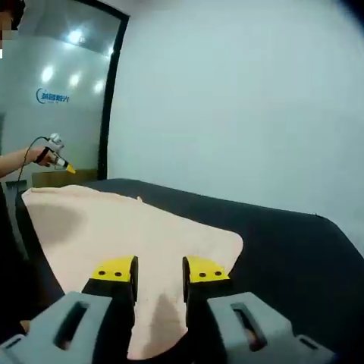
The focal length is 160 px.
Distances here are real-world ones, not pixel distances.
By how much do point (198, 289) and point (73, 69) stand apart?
1274 mm

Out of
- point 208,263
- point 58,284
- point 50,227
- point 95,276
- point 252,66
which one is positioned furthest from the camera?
point 252,66

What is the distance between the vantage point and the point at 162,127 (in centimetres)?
82.6

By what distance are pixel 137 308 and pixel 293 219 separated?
53.8 cm

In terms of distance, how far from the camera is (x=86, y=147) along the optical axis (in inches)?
38.64

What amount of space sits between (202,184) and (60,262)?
0.65 m

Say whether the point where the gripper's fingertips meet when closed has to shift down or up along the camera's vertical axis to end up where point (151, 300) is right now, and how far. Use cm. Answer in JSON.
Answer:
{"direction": "down", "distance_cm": 8.6}

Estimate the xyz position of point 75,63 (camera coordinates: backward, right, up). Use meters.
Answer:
(-0.692, -0.704, 0.838)

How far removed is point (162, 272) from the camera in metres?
0.21

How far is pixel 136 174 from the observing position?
95.5cm

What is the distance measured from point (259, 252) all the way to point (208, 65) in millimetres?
821

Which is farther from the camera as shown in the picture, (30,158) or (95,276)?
(30,158)

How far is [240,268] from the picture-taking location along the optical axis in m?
0.23

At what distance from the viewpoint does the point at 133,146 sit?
941 mm

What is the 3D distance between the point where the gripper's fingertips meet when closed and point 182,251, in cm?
15.6

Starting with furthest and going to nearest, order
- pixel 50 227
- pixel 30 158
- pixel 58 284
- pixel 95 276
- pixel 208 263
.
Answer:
pixel 30 158, pixel 50 227, pixel 58 284, pixel 208 263, pixel 95 276

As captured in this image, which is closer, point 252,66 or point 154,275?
point 154,275

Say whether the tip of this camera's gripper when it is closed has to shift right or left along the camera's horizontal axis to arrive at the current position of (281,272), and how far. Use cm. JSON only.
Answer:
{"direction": "right", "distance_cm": 18.0}

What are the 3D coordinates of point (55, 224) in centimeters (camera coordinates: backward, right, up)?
(-27.0, -28.5, -9.8)

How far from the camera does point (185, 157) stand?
77.9cm

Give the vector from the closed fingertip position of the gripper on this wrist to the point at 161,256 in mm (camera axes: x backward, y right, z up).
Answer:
(-119, -27, -69)

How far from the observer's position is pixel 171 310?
0.14 m

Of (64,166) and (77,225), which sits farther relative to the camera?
(64,166)

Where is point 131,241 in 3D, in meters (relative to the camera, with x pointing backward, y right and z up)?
(-0.277, -0.093, -0.113)

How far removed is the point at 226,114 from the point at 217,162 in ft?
0.74

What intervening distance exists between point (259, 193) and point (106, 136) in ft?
3.47

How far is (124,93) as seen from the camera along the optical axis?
3.108 feet
